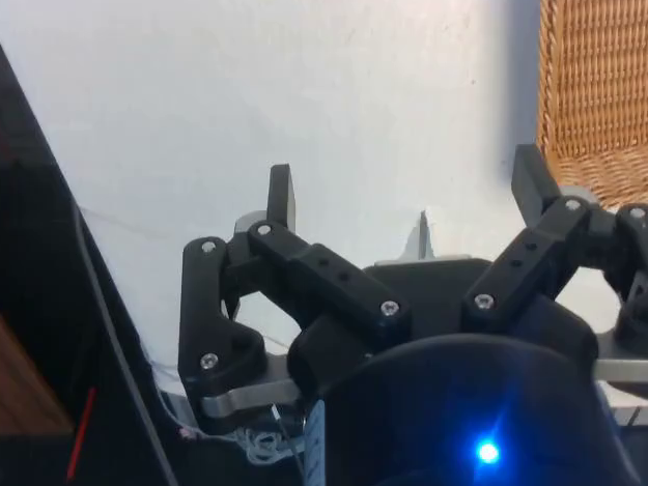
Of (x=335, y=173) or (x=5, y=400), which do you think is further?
(x=5, y=400)

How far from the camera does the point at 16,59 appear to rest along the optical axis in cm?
58.1

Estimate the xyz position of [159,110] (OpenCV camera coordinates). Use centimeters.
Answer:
(-16.0, -12.9, 61.8)

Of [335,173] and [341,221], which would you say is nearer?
[335,173]

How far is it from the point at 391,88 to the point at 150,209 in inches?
11.95

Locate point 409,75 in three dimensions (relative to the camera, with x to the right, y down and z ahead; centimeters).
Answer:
(7.8, -15.4, 58.4)

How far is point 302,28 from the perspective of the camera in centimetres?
55.4

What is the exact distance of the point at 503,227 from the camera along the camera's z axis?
0.72 meters

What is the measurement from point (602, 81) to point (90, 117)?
481mm

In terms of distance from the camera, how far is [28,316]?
1781mm

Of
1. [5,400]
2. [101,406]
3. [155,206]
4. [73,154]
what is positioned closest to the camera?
[73,154]

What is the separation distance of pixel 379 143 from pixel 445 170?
0.08 metres

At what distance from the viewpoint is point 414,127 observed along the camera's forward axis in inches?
24.60

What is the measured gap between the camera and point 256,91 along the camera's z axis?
1.967ft

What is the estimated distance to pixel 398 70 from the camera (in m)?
0.58

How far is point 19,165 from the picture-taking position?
161.2 cm

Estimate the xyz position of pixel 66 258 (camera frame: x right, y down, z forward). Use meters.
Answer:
(-0.718, 0.044, 1.776)

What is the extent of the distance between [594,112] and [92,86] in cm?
46.9

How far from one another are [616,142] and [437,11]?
22.5 centimetres

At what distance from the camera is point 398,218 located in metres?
0.71

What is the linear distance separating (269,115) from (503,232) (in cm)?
30.3

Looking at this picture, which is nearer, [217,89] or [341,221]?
[217,89]

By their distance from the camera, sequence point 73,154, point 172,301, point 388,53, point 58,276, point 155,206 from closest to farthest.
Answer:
point 388,53, point 73,154, point 155,206, point 172,301, point 58,276
